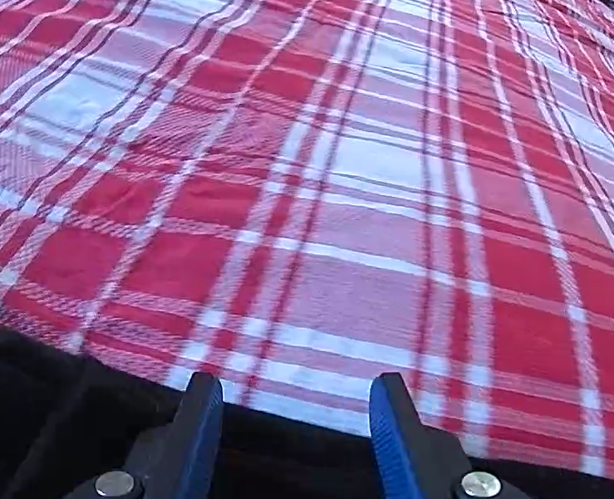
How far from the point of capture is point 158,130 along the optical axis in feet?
0.819

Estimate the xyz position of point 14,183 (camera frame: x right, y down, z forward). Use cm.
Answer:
(-13.1, -3.0, 20.2)

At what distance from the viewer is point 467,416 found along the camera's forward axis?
146 mm

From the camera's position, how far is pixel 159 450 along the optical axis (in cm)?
7.9

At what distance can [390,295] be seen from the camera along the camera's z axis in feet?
0.584

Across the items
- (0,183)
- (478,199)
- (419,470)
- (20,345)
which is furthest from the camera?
(478,199)

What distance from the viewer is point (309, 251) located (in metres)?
0.191

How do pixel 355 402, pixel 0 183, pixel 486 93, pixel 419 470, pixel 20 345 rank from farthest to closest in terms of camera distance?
pixel 486 93 > pixel 0 183 > pixel 355 402 > pixel 20 345 > pixel 419 470

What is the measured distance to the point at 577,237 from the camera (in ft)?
0.763

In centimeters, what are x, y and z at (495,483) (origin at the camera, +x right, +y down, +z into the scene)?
(3.0, 3.7, 7.2)

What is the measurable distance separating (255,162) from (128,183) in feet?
0.196

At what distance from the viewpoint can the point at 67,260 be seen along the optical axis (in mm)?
179

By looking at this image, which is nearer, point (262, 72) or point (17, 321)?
point (17, 321)

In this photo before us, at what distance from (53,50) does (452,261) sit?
0.277 meters

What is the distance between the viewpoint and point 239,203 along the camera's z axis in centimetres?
21.1

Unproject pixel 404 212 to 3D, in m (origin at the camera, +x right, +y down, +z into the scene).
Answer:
(0.042, -0.016, 0.219)

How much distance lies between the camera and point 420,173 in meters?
0.251

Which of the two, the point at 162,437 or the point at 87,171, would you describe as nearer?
the point at 162,437

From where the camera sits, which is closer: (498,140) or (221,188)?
(221,188)

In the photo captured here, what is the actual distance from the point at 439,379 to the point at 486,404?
0.018 m

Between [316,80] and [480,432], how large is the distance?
24.5cm

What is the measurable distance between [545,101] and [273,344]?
1.197 feet

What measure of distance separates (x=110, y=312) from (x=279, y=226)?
74 millimetres
